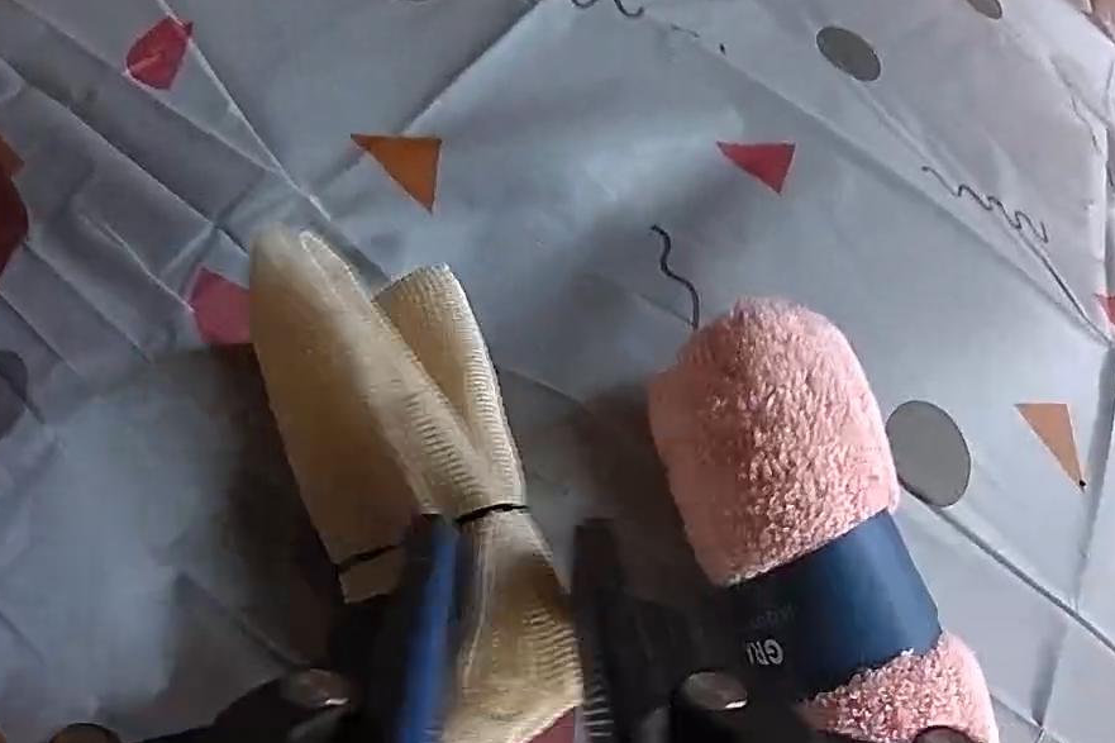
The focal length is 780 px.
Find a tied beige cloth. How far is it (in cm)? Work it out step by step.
Position in the image: (382, 391)
Opposite edges: (312, 521), (517, 454)
Span in pixels = √((517 - 312)² + (521 - 454)²) = 216 px
True span ≈ 4.1 cm
Distance = focal length × true span / span in pixels = 780 × 4.1 / 216 = 14.8 cm
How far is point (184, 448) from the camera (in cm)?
15.9
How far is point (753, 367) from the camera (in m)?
0.146
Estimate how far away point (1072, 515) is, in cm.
18.5
